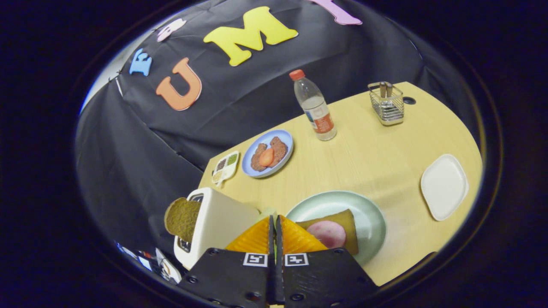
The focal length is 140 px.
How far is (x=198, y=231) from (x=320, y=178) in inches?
11.50

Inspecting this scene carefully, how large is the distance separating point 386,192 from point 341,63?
2.034 ft

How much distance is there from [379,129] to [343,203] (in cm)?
26.1

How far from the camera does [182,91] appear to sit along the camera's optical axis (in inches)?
21.39

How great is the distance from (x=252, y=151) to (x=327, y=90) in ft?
1.562

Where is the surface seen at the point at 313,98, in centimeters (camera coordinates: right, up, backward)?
(8.2, 15.6, -28.9)

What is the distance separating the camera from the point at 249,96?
60.4 centimetres

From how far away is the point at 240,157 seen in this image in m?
0.586

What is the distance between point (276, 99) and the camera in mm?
615

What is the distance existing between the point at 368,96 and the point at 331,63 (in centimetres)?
24.1

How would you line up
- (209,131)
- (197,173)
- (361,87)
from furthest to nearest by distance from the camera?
(197,173)
(209,131)
(361,87)

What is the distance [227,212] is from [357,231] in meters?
0.247

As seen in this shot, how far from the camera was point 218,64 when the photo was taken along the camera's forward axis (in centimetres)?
46.6

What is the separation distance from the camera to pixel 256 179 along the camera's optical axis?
1.460ft

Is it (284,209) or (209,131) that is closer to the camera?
(284,209)

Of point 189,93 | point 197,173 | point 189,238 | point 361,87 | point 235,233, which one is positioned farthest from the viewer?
point 197,173

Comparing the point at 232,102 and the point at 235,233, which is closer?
the point at 235,233

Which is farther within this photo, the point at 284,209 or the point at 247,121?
the point at 247,121

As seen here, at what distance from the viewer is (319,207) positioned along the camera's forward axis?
0.831ft

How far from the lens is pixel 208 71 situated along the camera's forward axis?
0.489 meters

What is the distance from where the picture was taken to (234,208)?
0.837ft

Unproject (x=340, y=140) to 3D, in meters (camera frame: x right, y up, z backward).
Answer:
(0.178, 0.050, -0.367)

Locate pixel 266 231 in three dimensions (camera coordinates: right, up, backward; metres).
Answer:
(-0.011, -0.075, -0.102)
